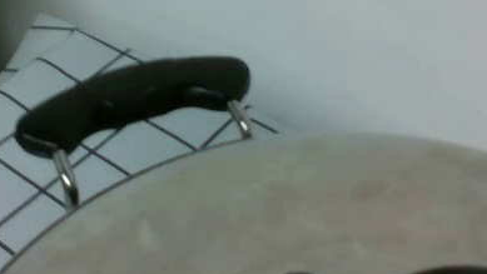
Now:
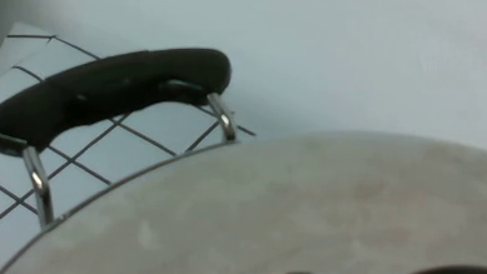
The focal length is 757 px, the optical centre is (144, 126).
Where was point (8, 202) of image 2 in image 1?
[31, 191]
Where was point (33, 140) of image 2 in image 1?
[62, 143]
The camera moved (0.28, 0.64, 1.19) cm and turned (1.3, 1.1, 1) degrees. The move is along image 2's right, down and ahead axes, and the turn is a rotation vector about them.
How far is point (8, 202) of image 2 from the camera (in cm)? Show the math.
In image 1: (31, 191)
Lens distortion: small
Without the rotation = (31, 191) rotated by (-1.3, -1.1, -1) degrees = (17, 211)
Disparity in x = 17 - 8 = 9 px, too small to triangulate
Estimated depth ≈ 39.2 cm
